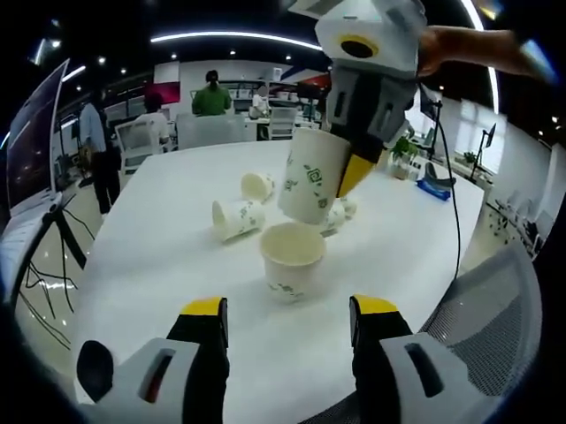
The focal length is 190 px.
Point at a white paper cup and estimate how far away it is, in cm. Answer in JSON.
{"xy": [292, 246], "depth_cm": 20.3}
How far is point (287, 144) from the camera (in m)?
1.11
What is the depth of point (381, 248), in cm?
33.8
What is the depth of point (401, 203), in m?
0.53
